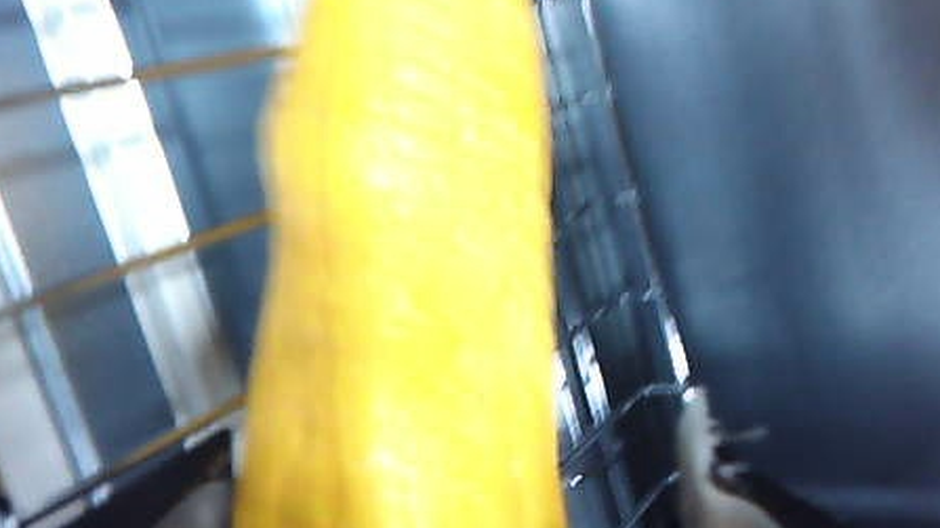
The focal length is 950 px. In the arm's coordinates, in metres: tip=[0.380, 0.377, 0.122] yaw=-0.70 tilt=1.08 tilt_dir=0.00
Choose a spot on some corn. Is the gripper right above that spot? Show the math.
Corn: at (398, 381)
Where the gripper would land: (465, 455)
Offset right in the picture: about -0.023 m
Offset up in the picture: about 0.008 m
Picture right, in the arm's axes = (cos(yaw), sin(yaw)) = (cos(-0.70), sin(-0.70)) = (0.765, -0.644)
Picture up, in the arm's axes = (-sin(yaw), cos(yaw)) = (0.644, 0.765)
Move = offset right * picture right + offset up * picture up = -0.023 * (0.765, -0.644) + 0.008 * (0.644, 0.765) = (-0.012, 0.021) m
New position = tip + move = (0.380, 0.377) + (-0.012, 0.021) = (0.368, 0.398) m
Length of the move = sqrt((-0.012)^2 + 0.021^2) = 0.024 m
Lined up (within 0.02 m)? 0.024 >= 0.02, so no
